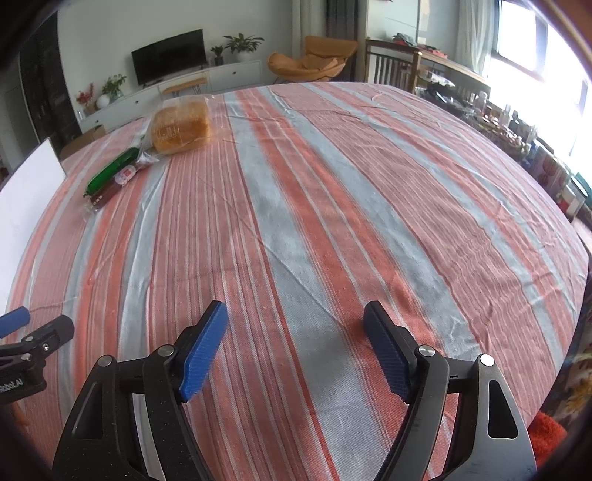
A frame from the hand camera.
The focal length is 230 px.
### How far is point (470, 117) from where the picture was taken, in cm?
About 48.6 centimetres

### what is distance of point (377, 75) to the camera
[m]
About 1.650 metres

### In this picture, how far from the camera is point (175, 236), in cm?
About 16.2 centimetres

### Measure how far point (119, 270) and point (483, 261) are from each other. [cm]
About 29.2 centimetres

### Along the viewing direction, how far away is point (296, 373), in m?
About 0.103 metres

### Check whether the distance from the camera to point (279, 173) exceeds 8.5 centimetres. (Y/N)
Y

